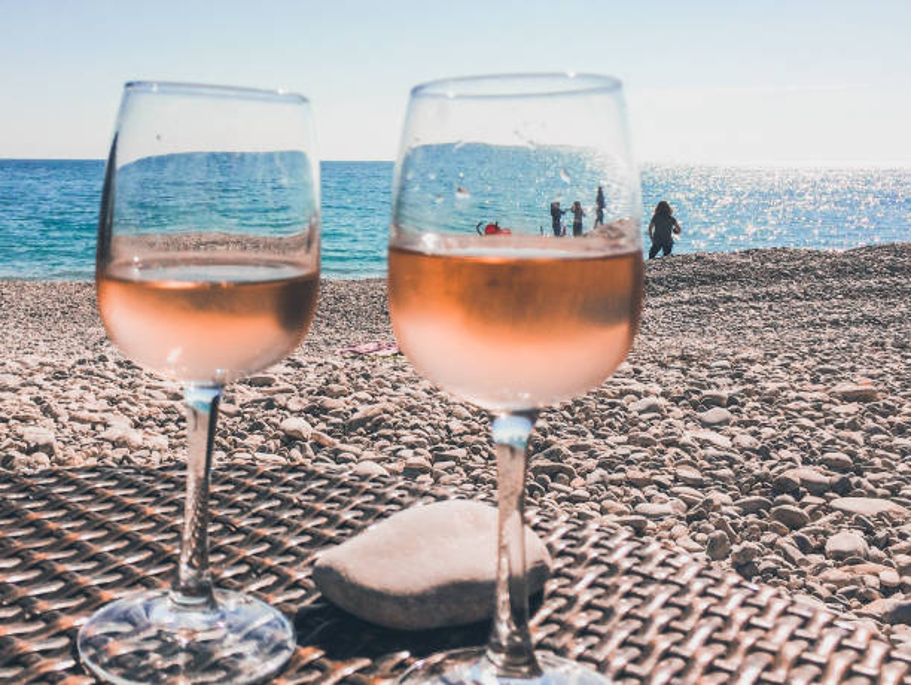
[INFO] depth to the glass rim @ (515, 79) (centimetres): 41.7
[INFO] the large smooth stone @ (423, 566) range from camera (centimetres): 50.3
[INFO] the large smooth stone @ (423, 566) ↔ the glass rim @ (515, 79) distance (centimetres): 18.8
